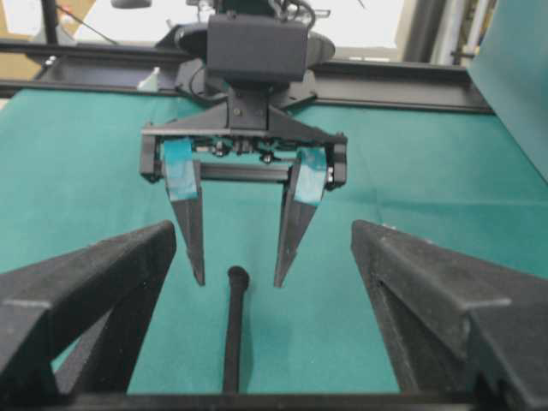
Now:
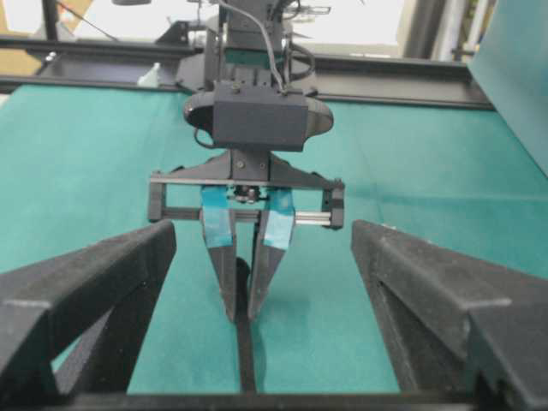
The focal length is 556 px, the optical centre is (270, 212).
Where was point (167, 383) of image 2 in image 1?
[167, 390]
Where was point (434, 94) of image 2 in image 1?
[434, 98]
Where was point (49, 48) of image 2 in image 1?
[49, 52]
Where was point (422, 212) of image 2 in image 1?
[422, 217]
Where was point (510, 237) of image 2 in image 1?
[510, 242]
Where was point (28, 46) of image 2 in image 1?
[28, 50]
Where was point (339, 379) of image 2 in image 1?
[339, 386]
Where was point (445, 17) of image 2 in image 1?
[445, 19]
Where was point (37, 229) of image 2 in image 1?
[36, 235]
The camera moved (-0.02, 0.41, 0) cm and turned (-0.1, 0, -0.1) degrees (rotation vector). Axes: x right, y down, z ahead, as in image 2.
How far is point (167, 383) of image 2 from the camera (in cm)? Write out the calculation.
Same point in image 1: (167, 390)
Lens distortion: small
With the camera's turn undone = (167, 390) rotated by (0.1, 0, 0.1) degrees = (167, 389)
Shift in y = 389 - 383 = 6 px, too small to triangulate
Depth by eye ≈ 38.3 cm
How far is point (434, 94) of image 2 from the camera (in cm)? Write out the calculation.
Same point in image 1: (434, 98)
Lens distortion: small
With the camera's turn undone = (434, 98) rotated by (0.1, 0, 0.1) degrees = (434, 97)
Shift in y = 97 - 94 = 3 px, too small to triangulate
Depth by eye ≈ 85.7 cm
